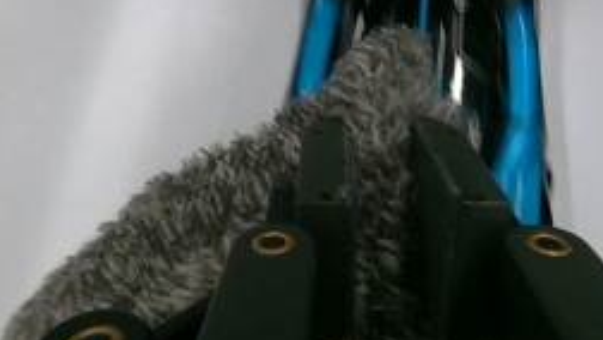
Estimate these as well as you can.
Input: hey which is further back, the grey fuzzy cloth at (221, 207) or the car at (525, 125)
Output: The car.
